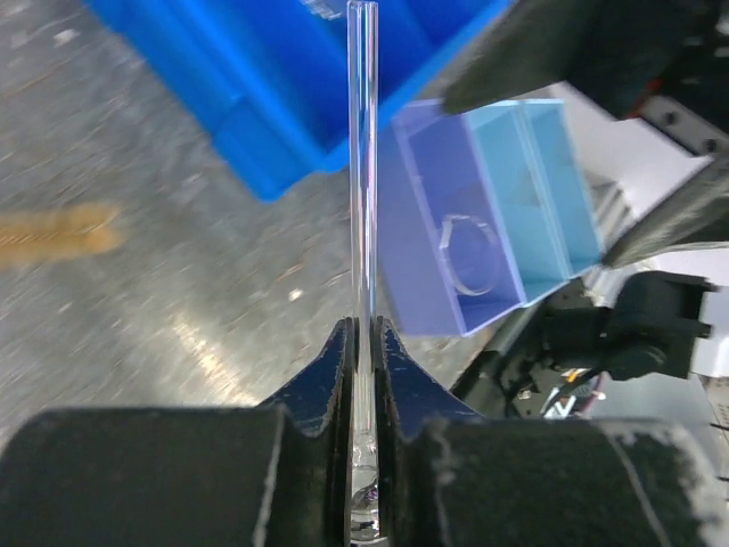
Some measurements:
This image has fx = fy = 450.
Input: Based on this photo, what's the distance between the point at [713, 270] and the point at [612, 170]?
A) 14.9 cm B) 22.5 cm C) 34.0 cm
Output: B)
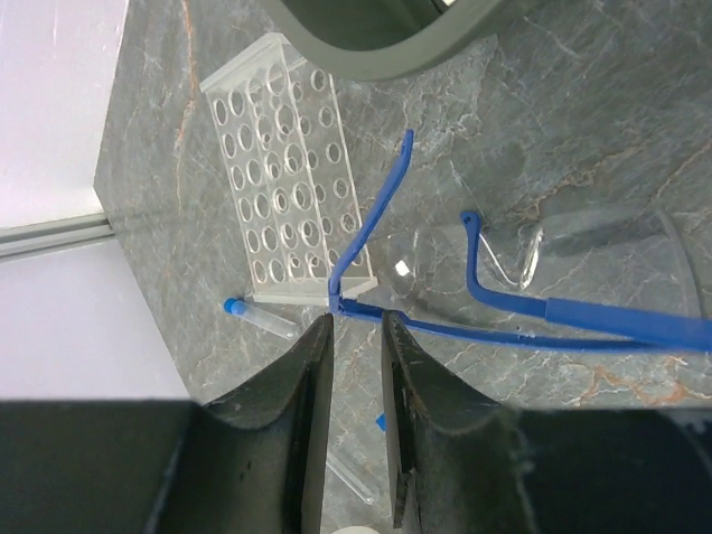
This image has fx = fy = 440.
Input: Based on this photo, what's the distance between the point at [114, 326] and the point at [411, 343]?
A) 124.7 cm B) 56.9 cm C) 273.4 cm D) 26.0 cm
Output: B)
